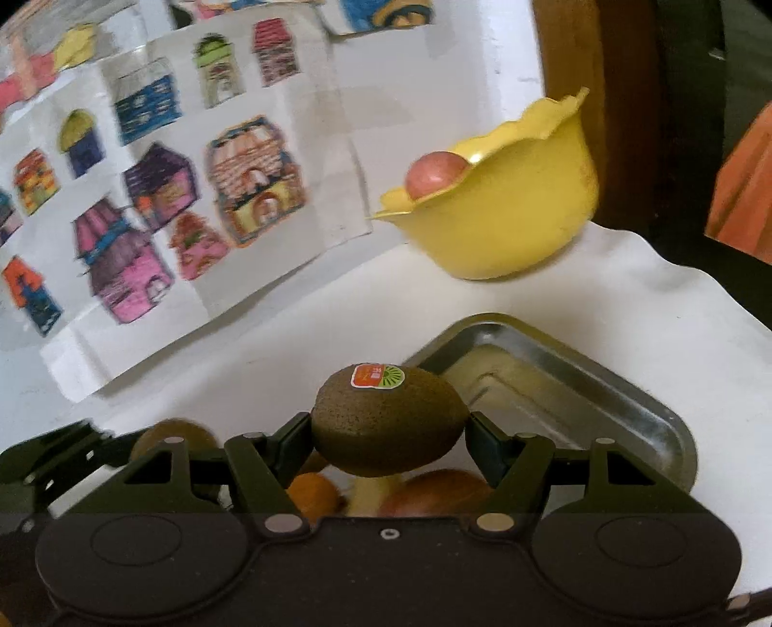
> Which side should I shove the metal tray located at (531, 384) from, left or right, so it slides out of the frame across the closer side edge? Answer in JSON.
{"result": "left"}
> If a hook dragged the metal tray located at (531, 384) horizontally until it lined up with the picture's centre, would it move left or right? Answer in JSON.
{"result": "left"}
